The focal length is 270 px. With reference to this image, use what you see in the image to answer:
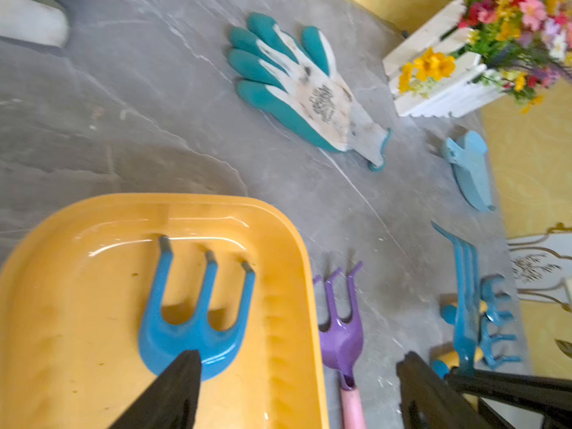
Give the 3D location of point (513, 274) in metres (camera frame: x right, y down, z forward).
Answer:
(0.447, 0.109, 0.520)

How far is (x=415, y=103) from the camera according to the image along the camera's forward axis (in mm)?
393

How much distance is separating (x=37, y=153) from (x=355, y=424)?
0.33 m

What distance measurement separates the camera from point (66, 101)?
0.658ft

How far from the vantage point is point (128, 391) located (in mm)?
186

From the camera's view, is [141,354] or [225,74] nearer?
[141,354]

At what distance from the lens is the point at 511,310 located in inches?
19.09

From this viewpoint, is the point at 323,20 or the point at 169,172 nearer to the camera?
the point at 169,172

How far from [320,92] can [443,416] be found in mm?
310

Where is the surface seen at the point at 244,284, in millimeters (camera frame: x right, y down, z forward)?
(-33, 53, 223)

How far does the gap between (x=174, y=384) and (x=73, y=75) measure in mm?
227

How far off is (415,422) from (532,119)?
731 millimetres

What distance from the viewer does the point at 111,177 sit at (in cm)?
20.6

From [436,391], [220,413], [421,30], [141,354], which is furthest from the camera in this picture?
[421,30]

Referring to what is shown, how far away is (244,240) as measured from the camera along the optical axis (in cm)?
24.0

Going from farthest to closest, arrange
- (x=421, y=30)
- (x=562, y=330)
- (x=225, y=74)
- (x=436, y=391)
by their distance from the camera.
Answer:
(x=562, y=330)
(x=421, y=30)
(x=225, y=74)
(x=436, y=391)

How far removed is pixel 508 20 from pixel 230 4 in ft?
1.03

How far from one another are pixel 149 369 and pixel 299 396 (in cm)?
10.8

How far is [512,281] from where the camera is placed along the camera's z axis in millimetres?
513

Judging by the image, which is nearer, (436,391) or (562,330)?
(436,391)

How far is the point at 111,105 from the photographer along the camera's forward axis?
0.706 ft

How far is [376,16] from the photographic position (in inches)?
18.32

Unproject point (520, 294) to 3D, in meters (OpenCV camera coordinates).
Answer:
(0.502, 0.160, 0.565)
